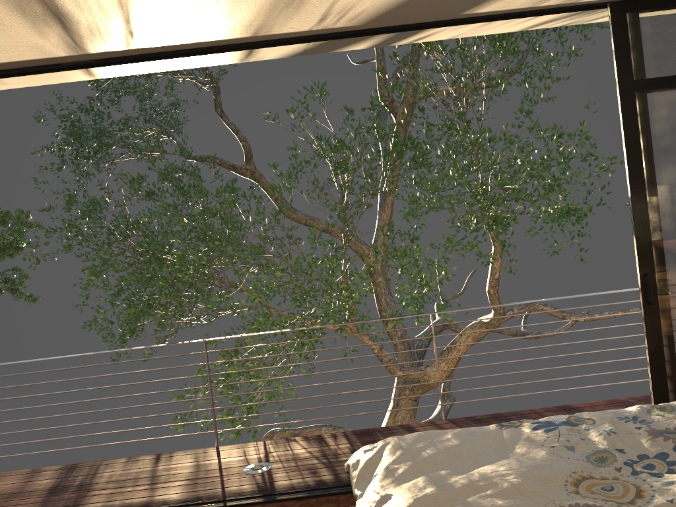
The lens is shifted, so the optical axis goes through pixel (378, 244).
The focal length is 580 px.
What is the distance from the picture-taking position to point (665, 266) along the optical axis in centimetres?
317

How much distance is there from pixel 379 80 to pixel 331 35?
805cm

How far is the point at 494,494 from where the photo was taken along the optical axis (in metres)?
1.66

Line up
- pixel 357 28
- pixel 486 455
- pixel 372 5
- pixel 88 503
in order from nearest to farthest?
pixel 486 455 < pixel 372 5 < pixel 357 28 < pixel 88 503

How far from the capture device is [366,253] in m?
12.3

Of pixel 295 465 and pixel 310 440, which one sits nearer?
pixel 295 465

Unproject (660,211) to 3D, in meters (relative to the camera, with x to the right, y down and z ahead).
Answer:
(1.53, -0.18, 3.17)

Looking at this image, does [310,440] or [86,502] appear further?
[310,440]

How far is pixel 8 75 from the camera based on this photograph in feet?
10.5

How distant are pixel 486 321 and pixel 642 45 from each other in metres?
7.59

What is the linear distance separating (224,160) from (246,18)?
900 centimetres

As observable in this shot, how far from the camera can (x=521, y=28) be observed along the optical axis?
3.78 meters

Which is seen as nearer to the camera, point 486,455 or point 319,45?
point 486,455

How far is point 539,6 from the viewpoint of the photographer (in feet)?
10.0

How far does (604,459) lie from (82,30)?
2.61 m

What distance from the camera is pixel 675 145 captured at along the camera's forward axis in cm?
316

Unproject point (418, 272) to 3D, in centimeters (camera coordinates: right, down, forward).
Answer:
(49, 34, 721)

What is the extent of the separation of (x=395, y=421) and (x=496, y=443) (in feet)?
33.2

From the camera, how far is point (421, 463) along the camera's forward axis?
1.98 m

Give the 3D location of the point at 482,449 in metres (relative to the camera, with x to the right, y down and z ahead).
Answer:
(0.37, 0.73, 2.07)

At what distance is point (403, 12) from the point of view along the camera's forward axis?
283 cm

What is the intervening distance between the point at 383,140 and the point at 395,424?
6.78 m

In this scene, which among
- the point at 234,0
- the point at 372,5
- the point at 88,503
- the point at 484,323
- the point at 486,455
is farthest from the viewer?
the point at 484,323
